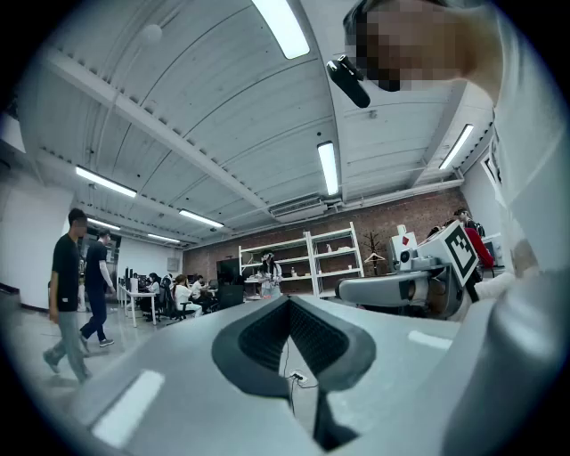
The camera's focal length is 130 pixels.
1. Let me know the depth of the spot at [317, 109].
about 4.3 feet
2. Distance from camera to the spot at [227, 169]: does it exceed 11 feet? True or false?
false
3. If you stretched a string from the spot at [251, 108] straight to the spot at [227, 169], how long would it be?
about 3.9 feet
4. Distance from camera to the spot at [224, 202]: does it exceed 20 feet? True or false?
false
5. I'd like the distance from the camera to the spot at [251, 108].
about 4.0 feet
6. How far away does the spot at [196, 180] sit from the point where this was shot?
about 7.3 feet
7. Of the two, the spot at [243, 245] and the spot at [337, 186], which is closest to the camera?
the spot at [337, 186]
